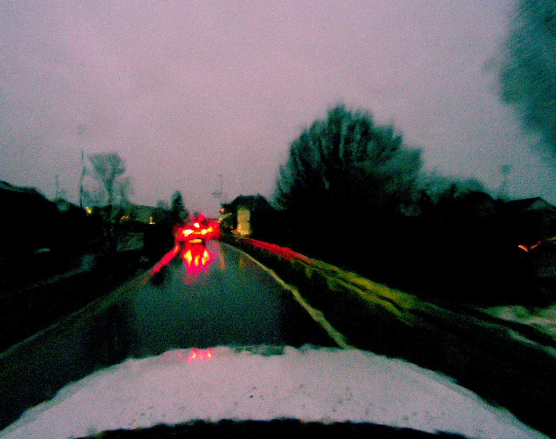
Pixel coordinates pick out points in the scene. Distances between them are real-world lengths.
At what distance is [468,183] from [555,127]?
1982 centimetres

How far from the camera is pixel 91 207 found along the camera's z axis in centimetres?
880

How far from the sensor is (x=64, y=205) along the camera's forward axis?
26.1 m

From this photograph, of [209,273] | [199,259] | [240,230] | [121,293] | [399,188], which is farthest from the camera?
[209,273]

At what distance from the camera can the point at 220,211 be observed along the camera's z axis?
4209cm

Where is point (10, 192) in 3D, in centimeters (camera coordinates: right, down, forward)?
(-1537, -154, 1728)

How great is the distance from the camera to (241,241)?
75.1 ft

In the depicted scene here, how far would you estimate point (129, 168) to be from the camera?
30.6ft

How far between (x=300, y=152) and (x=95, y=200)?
8.43 metres

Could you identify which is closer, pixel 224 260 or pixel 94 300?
pixel 94 300

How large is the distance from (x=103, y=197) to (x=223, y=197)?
32525 millimetres

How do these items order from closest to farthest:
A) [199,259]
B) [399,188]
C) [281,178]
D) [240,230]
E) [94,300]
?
[94,300], [399,188], [281,178], [240,230], [199,259]

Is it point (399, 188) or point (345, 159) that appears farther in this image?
point (345, 159)

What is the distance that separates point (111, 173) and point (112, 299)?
4615mm

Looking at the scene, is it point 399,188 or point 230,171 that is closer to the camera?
point 399,188

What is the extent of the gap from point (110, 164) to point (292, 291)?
689 cm

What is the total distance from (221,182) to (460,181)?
28.0 m

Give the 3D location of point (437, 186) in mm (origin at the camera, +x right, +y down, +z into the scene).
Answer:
(10969, -2219, 23269)

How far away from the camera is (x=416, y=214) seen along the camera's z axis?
21.4 meters

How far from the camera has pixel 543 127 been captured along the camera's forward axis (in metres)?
3.86

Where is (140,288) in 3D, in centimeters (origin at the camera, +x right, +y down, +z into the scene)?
(-344, 170, 768)

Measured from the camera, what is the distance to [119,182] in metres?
9.53

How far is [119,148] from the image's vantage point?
945cm
